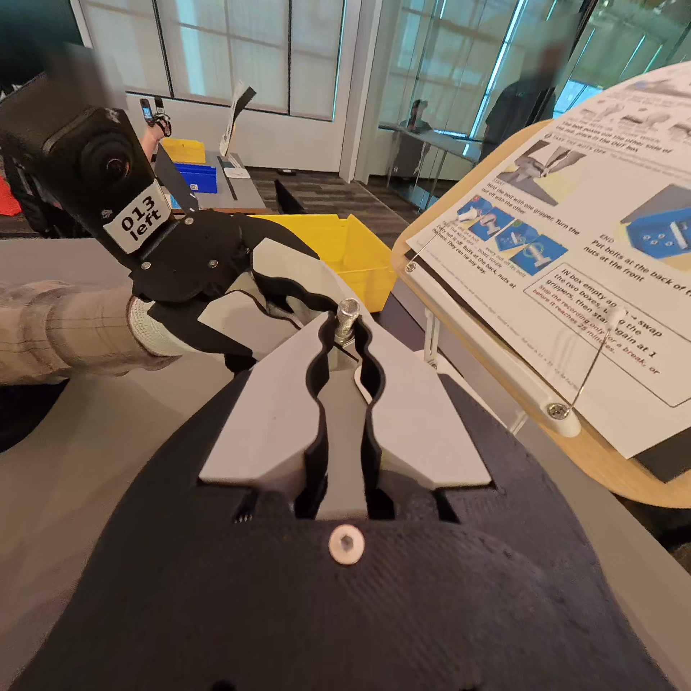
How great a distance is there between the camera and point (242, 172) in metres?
2.252

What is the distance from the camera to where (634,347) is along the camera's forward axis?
0.203m

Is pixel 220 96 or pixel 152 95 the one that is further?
pixel 220 96

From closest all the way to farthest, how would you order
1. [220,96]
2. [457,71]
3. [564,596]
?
[564,596]
[220,96]
[457,71]

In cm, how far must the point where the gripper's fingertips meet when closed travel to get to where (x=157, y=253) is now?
13.0

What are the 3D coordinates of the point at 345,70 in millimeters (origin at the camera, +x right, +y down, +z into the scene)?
(-3, -4050, 4267)

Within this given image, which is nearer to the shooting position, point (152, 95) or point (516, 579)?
point (516, 579)

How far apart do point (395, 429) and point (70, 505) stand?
0.345 m

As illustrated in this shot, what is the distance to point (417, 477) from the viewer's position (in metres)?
0.065

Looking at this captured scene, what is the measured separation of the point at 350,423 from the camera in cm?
37.0

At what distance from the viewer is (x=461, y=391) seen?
0.288 feet

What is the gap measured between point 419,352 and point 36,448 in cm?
48.3

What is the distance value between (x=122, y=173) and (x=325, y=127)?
5.652m

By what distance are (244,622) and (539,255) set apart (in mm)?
317

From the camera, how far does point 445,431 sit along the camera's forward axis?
75mm

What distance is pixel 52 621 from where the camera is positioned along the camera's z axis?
8.33 inches

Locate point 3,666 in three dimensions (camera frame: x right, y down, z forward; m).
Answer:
(-0.228, 0.214, 0.194)

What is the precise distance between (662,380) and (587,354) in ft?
0.134

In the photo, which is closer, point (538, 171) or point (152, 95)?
point (538, 171)

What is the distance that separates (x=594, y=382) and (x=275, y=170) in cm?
555.3

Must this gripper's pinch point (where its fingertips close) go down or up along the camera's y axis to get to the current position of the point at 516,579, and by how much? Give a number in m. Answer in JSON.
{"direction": "down", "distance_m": 0.052}

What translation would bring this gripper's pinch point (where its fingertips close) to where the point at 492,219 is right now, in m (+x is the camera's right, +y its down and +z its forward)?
(0.155, -0.118, 0.152)

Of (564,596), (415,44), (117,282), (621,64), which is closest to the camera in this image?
(564,596)

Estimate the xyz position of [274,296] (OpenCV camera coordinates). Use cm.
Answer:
(-4.8, -3.3, 19.6)

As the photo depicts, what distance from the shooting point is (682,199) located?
22.1 cm

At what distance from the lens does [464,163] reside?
16.324 ft

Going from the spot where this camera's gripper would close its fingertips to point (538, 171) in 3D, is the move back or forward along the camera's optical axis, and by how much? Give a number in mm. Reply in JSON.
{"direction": "forward", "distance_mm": 144}
